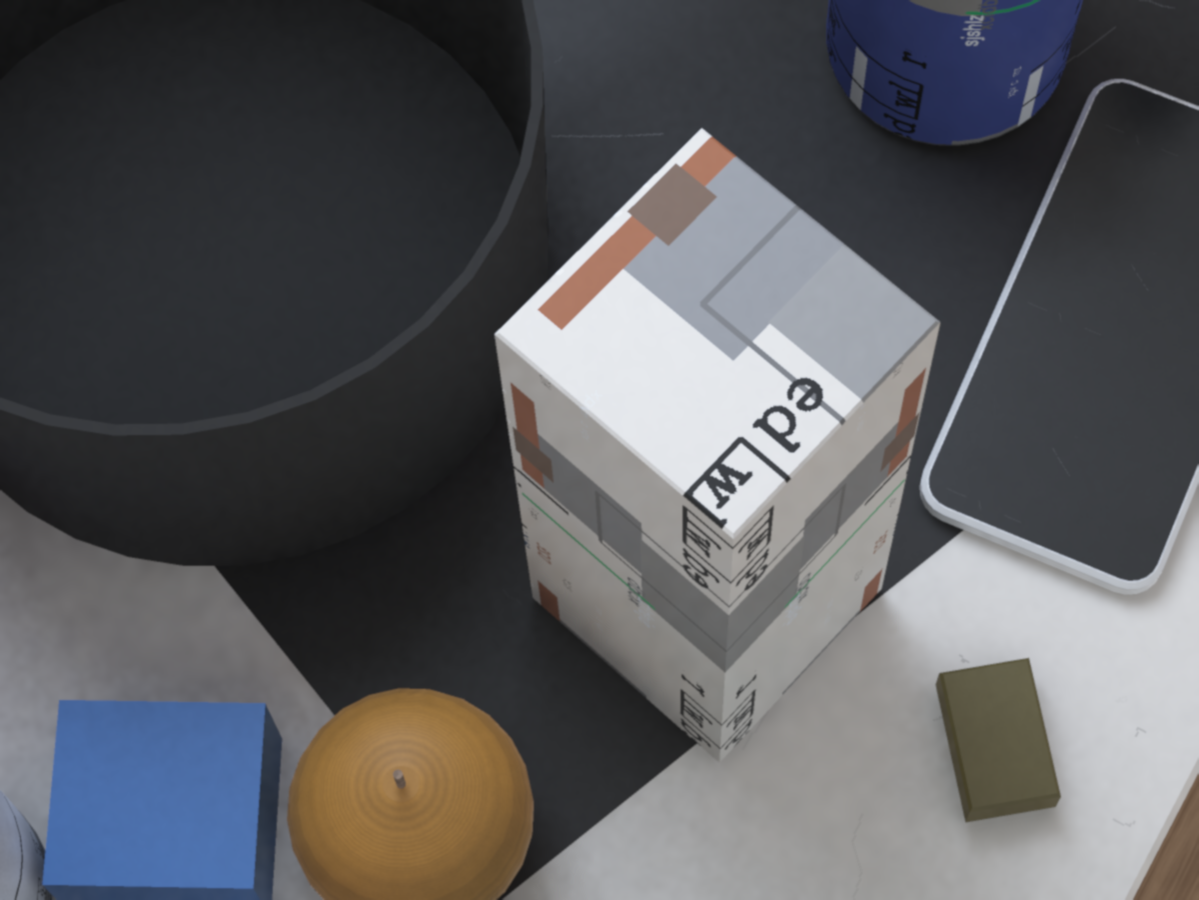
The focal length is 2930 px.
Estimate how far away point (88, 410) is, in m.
0.86
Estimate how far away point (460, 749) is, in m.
0.77
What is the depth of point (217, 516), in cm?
80.6
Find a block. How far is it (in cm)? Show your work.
Location: (163, 801)
Edges: (50, 799), (277, 803)
Span in the image = √((277 - 50)² + (803 - 799)²) = 227 px
Physical span ≈ 6.2 cm
Depth = focal length × physical span / span in the image = 2930 × 6.2 / 227 = 80.0 cm
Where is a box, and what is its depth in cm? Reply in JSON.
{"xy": [711, 439], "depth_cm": 65.0}
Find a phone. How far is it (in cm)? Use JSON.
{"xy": [1090, 358], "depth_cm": 85.8}
